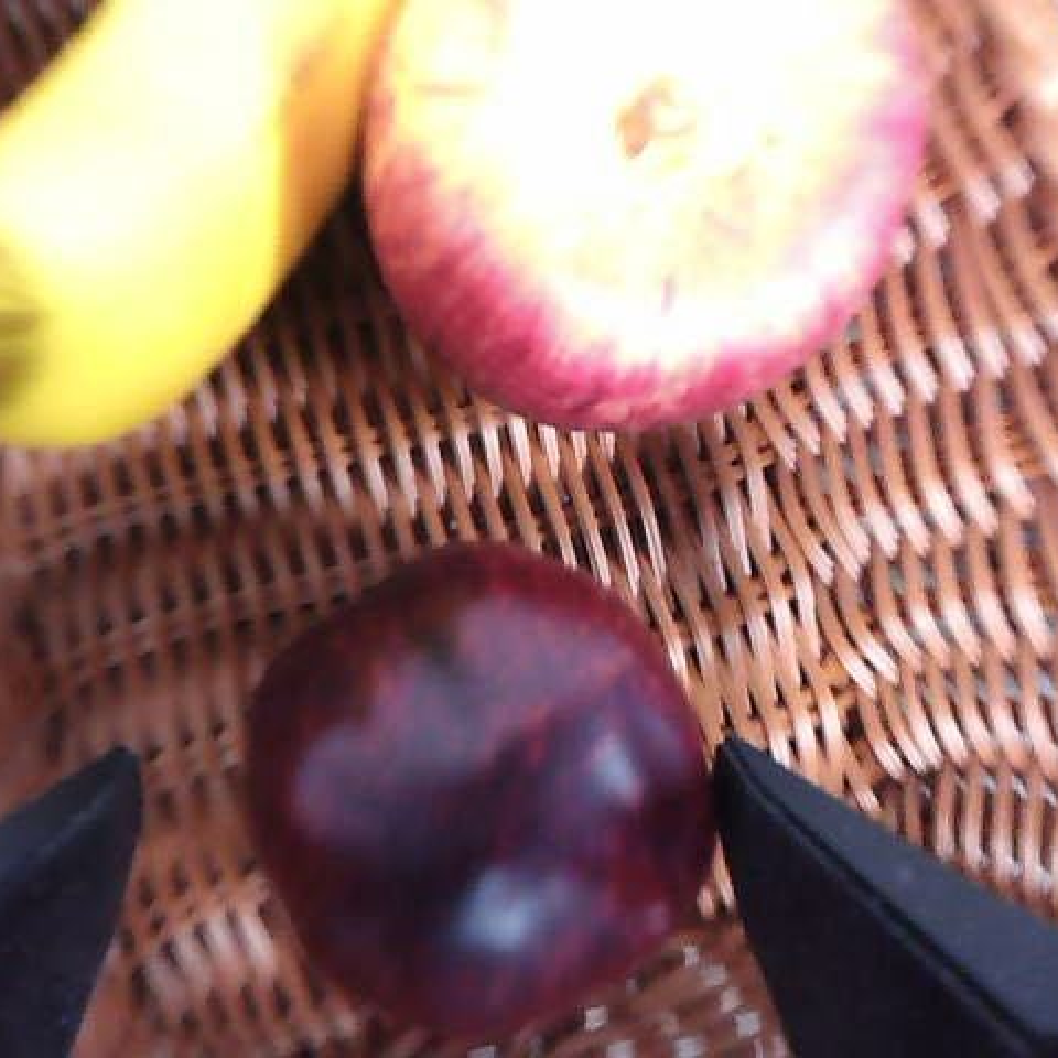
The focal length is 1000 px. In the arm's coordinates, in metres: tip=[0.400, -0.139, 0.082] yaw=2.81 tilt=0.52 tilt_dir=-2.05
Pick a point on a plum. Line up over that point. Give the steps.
Plum: pixel (481, 790)
Where the gripper would land: (438, 770)
Offset right in the picture ≈ 0.003 m
Offset up in the picture ≈ -0.001 m
Picture right, in the arm's axes = (cos(yaw), sin(yaw)) = (cos(2.81), sin(2.81)) = (-0.946, 0.326)
Picture up, in the arm's axes = (-sin(yaw), cos(yaw)) = (-0.326, -0.946)
Move = offset right · picture right + offset up · picture up = 0.003 · (-0.946, 0.326) + (-0.001) · (-0.326, -0.946) = (-0.003, 0.002) m
New position = tip + move = (0.400, -0.139) + (-0.003, 0.002) = (0.397, -0.137) m
Distance to move = √((-0.003)² + 0.002²) = 0.004 m
Lined up before the move (within 0.02 m)? 0.004 < 0.02, so yes
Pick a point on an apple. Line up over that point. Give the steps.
Apple: pixel (649, 201)
Where the gripper would land: (438, 770)
Offset right in the picture ≈ 0.022 m
Offset up in the picture ≈ 0.065 m
Picture right, in the arm's axes = (cos(yaw), sin(yaw)) = (cos(2.81), sin(2.81)) = (-0.946, 0.326)
Picture up, in the arm's axes = (-sin(yaw), cos(yaw)) = (-0.326, -0.946)
Move = offset right · picture right + offset up · picture up = 0.022 · (-0.946, 0.326) + 0.065 · (-0.326, -0.946) = (-0.042, -0.054) m
New position = tip + move = (0.400, -0.139) + (-0.042, -0.054) = (0.358, -0.193) m
Distance to move = √((-0.042)² + (-0.054)²) = 0.068 m
Lined up before the move (within 0.02 m)? 0.068 ≥ 0.02, so no
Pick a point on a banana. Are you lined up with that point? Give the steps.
Banana: pixel (60, 245)
Where the gripper would land: (438, 770)
Offset right in the picture ≈ -0.041 m
Offset up in the picture ≈ 0.054 m
Picture right, in the arm's axes = (cos(yaw), sin(yaw)) = (cos(2.81), sin(2.81)) = (-0.946, 0.326)
Picture up, in the arm's axes = (-sin(yaw), cos(yaw)) = (-0.326, -0.946)
Move = offset right · picture right + offset up · picture up = -0.041 · (-0.946, 0.326) + 0.054 · (-0.326, -0.946) = (0.021, -0.064) m
New position = tip + move = (0.400, -0.139) + (0.021, -0.064) = (0.421, -0.203) m
Distance to move = √(0.021² + (-0.064)²) = 0.067 m
Lined up (within 0.02 m)? 0.067 ≥ 0.02, so no
